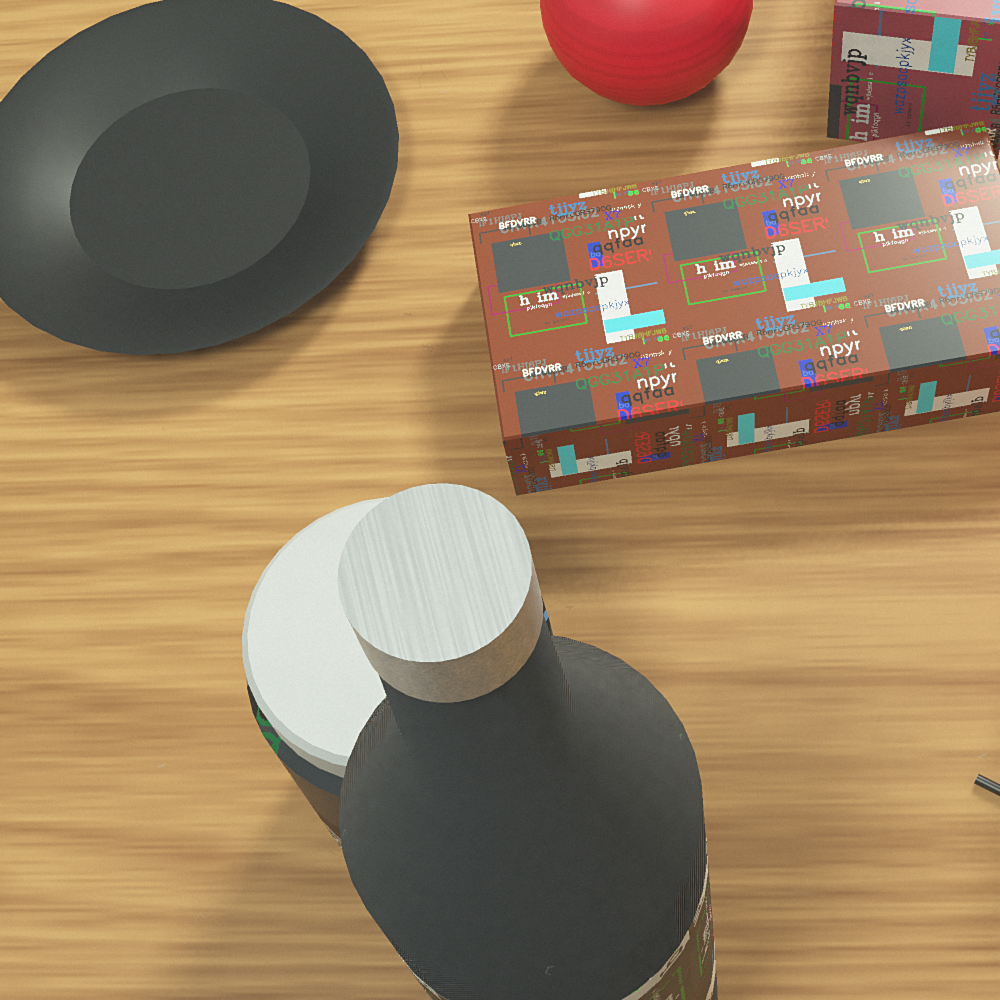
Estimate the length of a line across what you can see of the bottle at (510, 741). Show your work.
Real size ≈ 6.9 cm
Endpoints: (355, 743), (689, 740)
Size in the image = √((689 - 355)² + (743 - 740)²) = 334 px
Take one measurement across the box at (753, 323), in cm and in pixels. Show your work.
Real size ≈ 9.8 cm
Endpoints: (726, 167), (776, 449)
Size in the image = √((776 - 726)² + (449 - 167)²) = 286 px
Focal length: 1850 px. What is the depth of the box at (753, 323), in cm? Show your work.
Depth = focal length × real size / size in the image = 1850 × 9.8 / 286 = 63.4 cm
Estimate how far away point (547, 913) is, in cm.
35.2
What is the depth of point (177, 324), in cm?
65.9
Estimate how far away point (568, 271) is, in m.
0.62
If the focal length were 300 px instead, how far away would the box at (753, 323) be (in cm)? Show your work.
Depth = focal length × real size / size in the image = 300 × 9.8 / 286 = 10.3 cm
